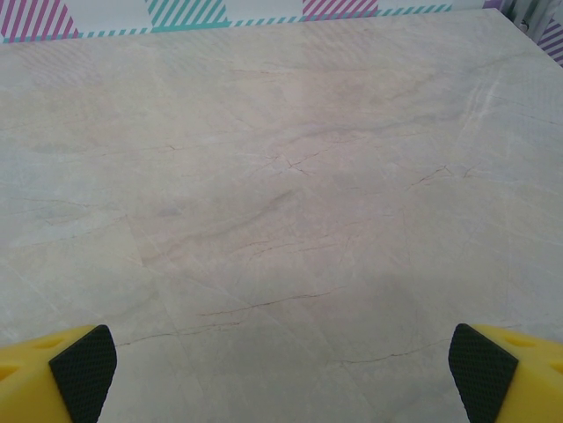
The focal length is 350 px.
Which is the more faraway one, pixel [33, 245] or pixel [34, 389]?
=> pixel [33, 245]
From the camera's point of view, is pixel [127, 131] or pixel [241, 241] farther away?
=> pixel [127, 131]
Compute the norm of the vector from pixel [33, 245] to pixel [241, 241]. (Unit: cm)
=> 12.1
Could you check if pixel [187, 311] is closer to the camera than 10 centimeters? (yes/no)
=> no
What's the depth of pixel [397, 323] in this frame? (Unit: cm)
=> 16.0
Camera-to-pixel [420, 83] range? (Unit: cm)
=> 28.3
